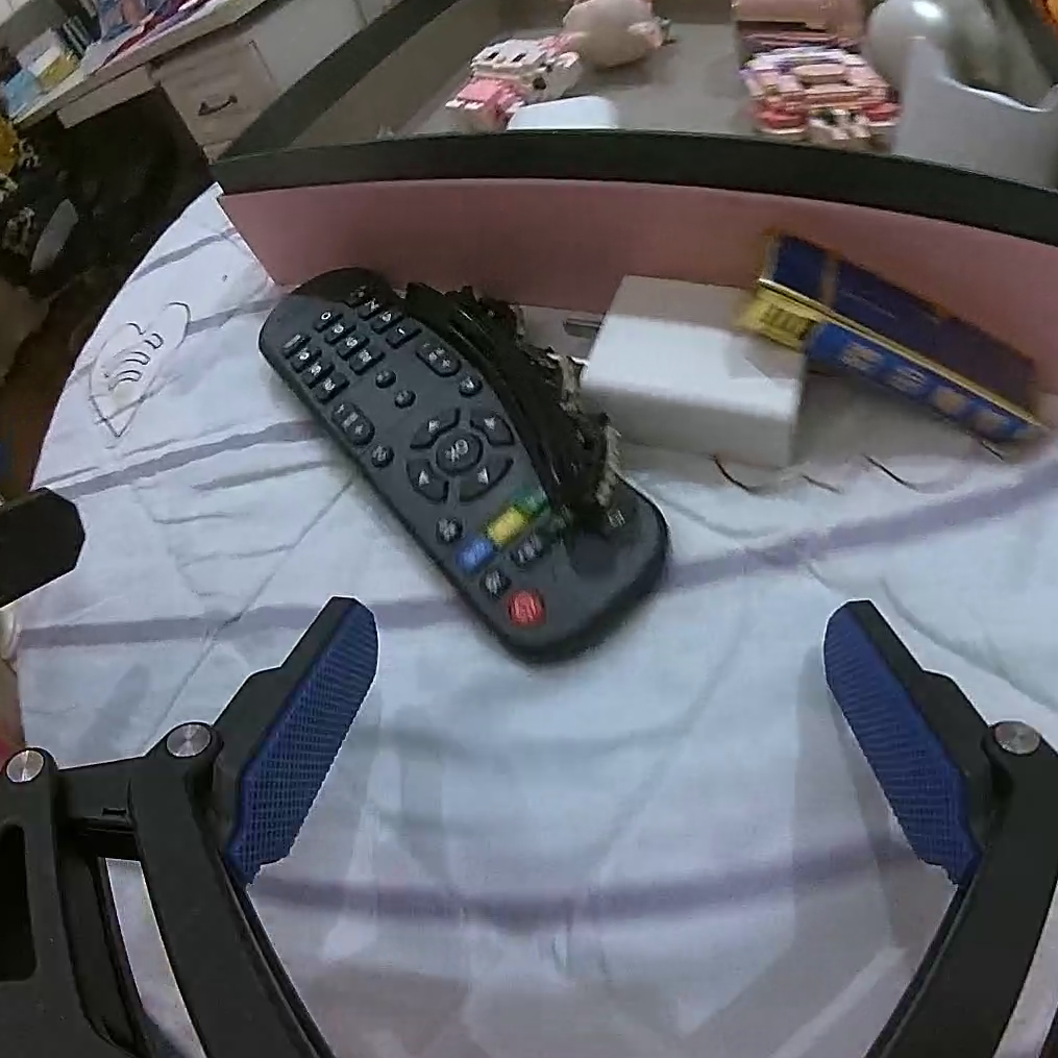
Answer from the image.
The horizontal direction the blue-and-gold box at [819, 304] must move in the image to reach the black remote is left.
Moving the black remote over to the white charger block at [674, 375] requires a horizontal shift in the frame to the right.
